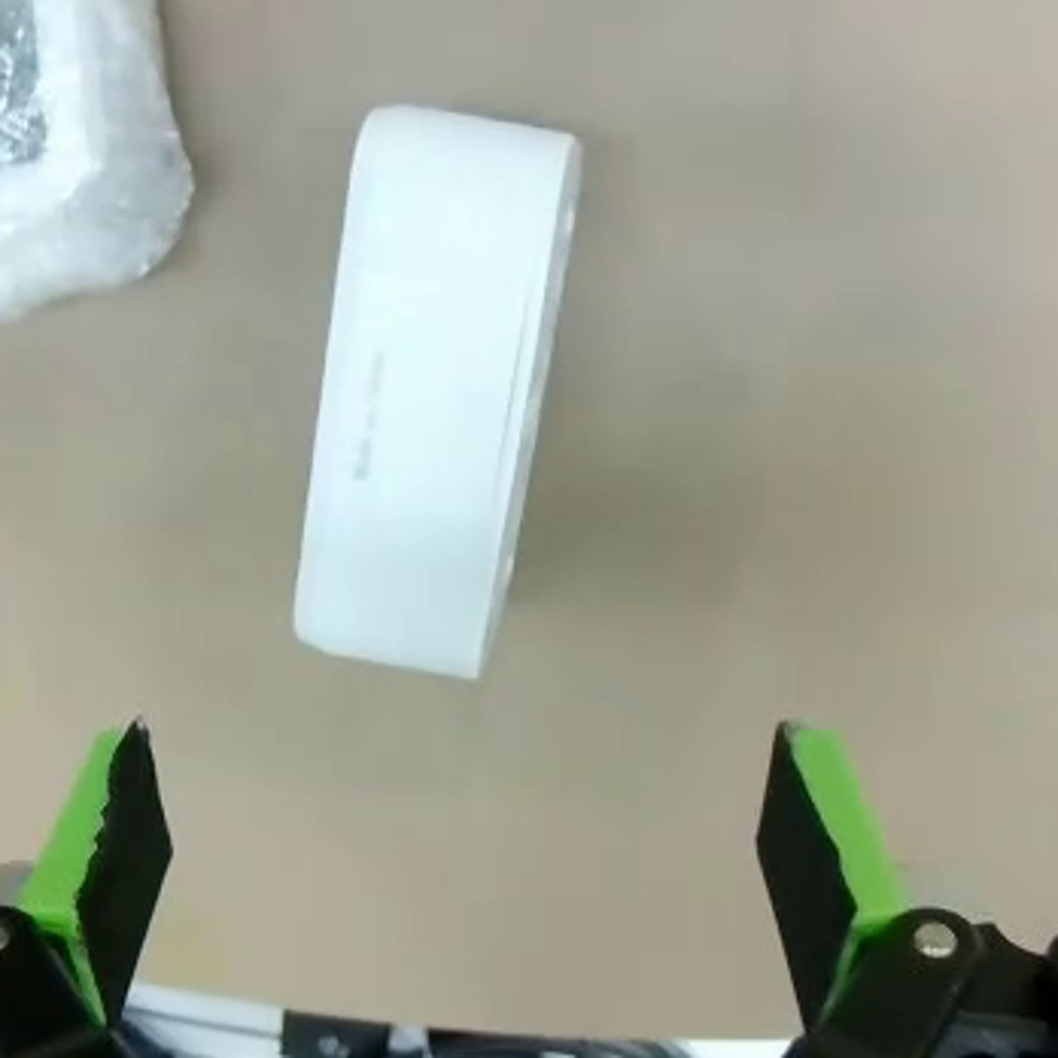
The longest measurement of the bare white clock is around 0.129 m.
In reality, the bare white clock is 0.049 m wide.
